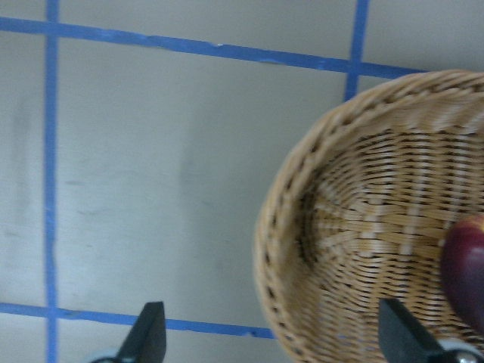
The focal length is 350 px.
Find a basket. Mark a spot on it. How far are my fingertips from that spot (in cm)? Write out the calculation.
Where the fingertips would meet: pixel (269, 308), depth ≈ 16.0 cm
Basket: pixel (367, 196), depth ≈ 28.9 cm
Ahead = object depth − fingertip depth = 28.9 − 16.0 = 12.9 cm
Right of the fingertips ≈ 9.0 cm
Down from the fingertips ≈ -4.6 cm
Distance = √(ahead² + right² + down²) = √(12.9² + 9.0² + (-4.6)²) = 16.4 cm
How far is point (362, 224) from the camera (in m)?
0.293
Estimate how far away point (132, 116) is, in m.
0.282
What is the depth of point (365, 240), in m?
0.295
